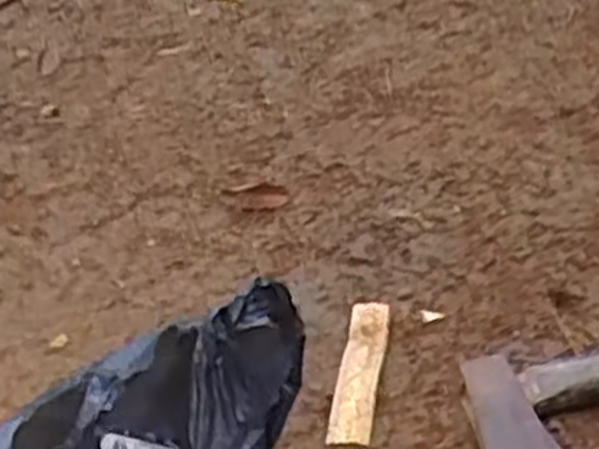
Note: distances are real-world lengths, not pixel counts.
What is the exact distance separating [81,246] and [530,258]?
0.40 m

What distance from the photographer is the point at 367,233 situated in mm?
875

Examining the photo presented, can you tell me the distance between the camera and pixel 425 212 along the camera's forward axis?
2.932 ft

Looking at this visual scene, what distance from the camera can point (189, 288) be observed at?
33.12 inches

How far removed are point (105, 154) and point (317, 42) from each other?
10.87 inches

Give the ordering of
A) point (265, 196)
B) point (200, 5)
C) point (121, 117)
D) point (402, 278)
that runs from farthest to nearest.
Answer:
point (200, 5), point (121, 117), point (265, 196), point (402, 278)

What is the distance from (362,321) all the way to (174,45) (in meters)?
0.46

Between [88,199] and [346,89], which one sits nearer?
[88,199]

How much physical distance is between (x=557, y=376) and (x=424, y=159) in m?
0.30

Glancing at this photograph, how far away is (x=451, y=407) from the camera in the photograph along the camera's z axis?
0.74m

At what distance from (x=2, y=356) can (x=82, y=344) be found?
6.5cm

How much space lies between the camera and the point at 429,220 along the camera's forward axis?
0.89m

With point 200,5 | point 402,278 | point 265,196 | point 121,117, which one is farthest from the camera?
point 200,5

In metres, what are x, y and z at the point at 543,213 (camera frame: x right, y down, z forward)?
(0.220, -0.010, 0.891)

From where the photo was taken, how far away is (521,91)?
1.03 m

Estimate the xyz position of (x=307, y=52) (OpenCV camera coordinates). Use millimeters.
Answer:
(9, -190, 1095)

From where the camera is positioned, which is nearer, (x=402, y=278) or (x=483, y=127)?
(x=402, y=278)

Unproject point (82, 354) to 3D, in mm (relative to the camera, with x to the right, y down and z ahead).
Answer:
(-179, 107, 807)

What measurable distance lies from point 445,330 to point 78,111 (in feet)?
1.53

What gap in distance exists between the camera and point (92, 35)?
113.3 cm

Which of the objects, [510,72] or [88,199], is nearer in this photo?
[88,199]

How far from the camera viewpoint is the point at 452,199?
35.80 inches

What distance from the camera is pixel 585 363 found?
72.9 cm
